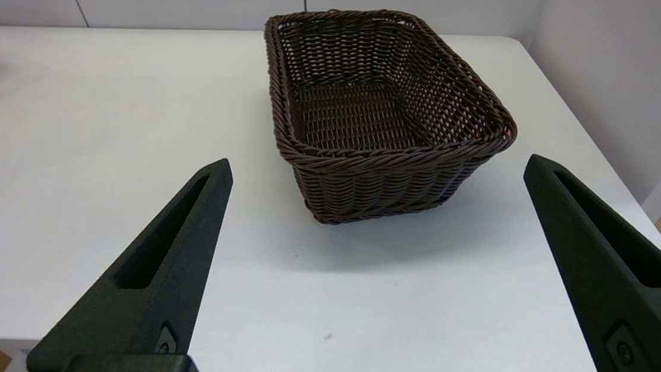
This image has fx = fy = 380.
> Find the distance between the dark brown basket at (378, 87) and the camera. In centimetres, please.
roughly 55.9 cm
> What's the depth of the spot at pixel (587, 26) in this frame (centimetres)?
roughly 56.1 cm
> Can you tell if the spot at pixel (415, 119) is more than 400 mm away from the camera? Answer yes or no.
yes
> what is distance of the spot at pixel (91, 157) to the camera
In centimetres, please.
roughly 45.8 cm
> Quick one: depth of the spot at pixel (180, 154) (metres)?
roughly 0.461 m
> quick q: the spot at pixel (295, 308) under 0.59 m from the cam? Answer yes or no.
yes
